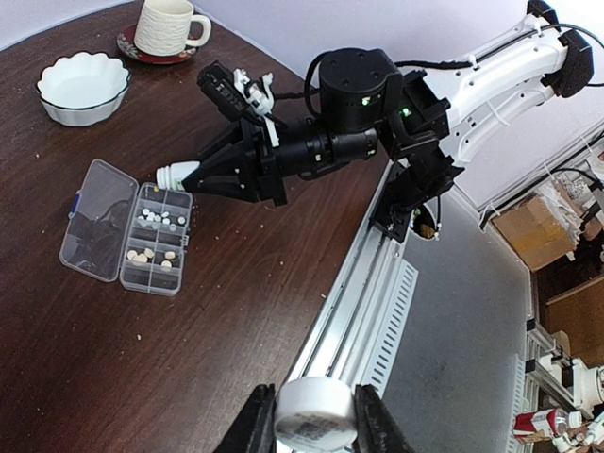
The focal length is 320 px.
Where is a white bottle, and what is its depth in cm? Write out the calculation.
Pixel: (171, 175)
Edge pixels: (177, 163), (177, 190)
Span in the image = 190 − 163 = 27 px
Real span ≈ 2.8 cm
Depth = focal length × real span / span in the image = 320 × 2.8 / 27 = 33.2 cm
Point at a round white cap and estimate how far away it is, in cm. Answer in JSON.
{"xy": [315, 406], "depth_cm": 7.5}
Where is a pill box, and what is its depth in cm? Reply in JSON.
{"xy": [106, 228], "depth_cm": 29.9}
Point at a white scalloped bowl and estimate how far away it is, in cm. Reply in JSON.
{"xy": [82, 89], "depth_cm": 35.4}
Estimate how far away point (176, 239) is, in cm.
33.4
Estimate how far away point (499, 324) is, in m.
0.568
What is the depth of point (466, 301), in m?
0.544
